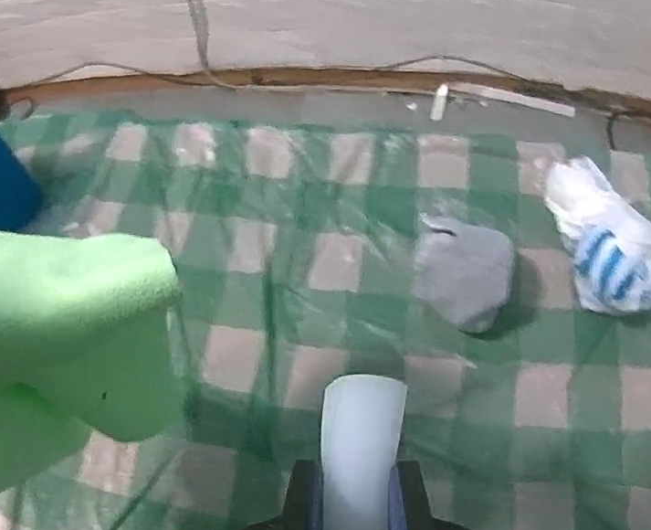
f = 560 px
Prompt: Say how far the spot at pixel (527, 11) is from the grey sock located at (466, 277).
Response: About 669mm.

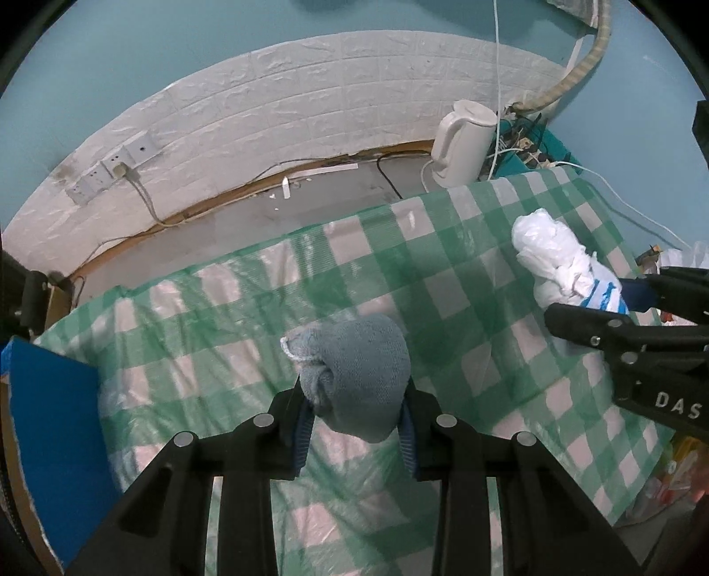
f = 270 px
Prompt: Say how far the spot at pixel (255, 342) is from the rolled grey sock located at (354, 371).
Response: About 129mm.

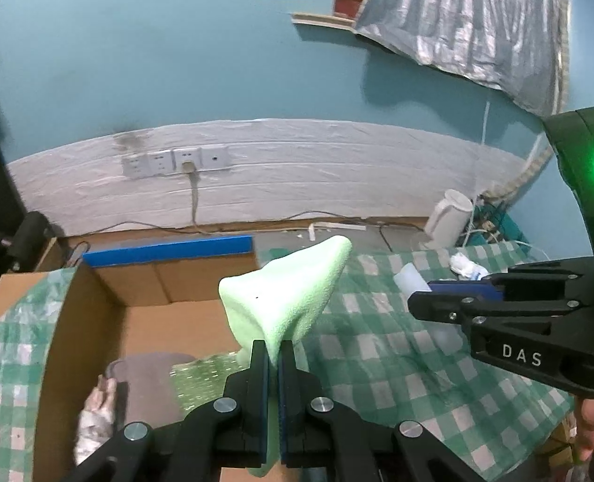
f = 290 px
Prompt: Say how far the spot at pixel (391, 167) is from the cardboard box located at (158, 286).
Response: About 875mm.

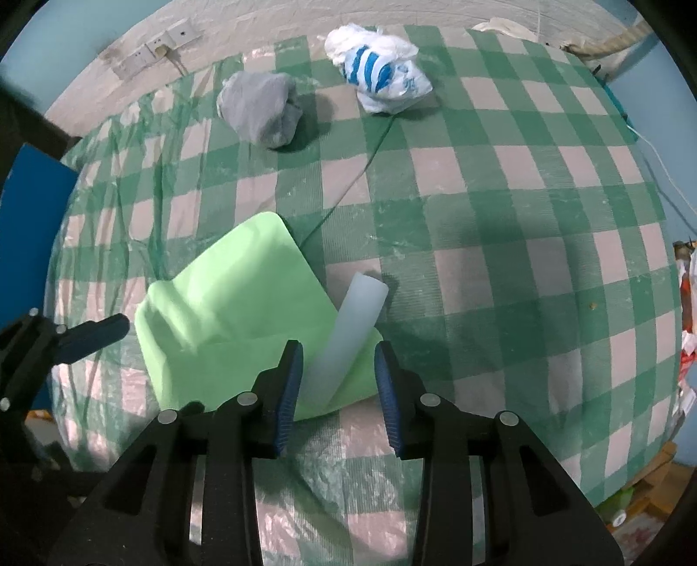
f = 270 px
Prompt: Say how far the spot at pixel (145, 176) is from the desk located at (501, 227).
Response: About 276mm.

